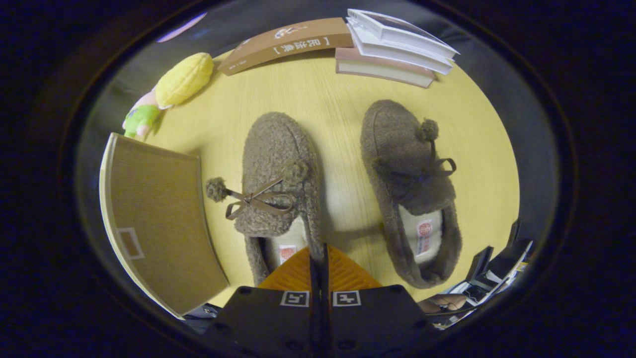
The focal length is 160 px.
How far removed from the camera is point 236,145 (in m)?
0.208

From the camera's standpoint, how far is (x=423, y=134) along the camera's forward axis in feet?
0.382

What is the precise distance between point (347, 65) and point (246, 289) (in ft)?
1.057

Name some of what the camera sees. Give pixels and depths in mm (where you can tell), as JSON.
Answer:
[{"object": "brown book", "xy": [288, 42]}, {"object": "brown cardboard storage box", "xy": [159, 219]}, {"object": "yellow table", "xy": [338, 94], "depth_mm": 207}]

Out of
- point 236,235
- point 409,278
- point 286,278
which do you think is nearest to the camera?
point 286,278

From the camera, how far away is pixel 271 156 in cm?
13.8

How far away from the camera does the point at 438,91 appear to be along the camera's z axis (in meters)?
0.200

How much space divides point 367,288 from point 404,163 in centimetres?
11.1

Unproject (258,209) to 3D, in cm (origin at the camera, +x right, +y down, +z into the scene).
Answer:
(-5.2, 2.2, 12.6)

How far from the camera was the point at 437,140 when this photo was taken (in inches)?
7.57

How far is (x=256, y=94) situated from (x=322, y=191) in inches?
8.46

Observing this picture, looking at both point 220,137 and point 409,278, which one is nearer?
point 409,278

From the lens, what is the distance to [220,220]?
201 millimetres

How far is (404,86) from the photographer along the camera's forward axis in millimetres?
204

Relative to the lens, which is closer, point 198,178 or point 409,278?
point 409,278

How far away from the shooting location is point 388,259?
181 mm

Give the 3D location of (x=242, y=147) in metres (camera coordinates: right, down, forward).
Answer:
(-0.112, -0.061, 0.207)

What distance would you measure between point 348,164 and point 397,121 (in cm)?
8.5
